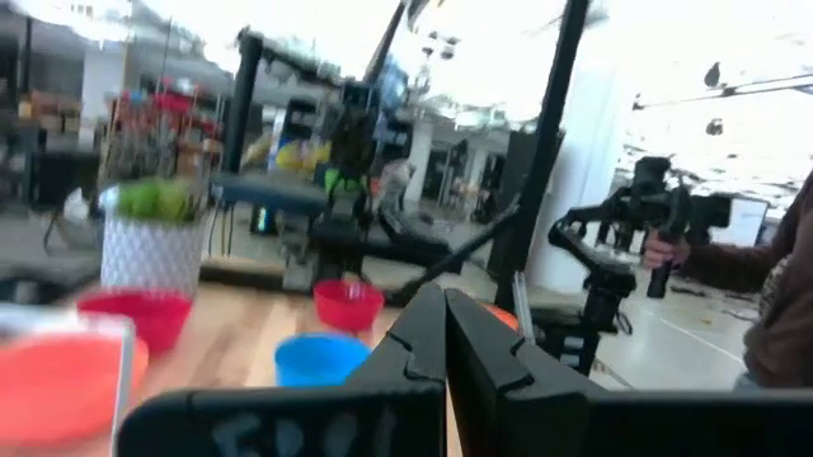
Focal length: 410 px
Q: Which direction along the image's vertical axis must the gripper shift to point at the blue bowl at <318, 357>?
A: down
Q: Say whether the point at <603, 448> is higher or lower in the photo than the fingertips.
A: lower
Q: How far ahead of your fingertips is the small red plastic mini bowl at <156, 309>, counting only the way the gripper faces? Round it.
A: 29 centimeters
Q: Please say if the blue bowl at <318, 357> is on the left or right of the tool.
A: left
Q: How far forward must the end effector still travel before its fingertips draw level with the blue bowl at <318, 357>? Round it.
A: 25 centimeters
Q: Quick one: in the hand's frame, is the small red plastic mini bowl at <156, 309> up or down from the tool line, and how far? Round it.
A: 17 centimeters down
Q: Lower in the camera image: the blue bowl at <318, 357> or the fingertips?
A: the blue bowl at <318, 357>
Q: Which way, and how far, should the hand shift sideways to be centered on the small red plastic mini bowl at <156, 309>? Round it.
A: 28 centimeters left
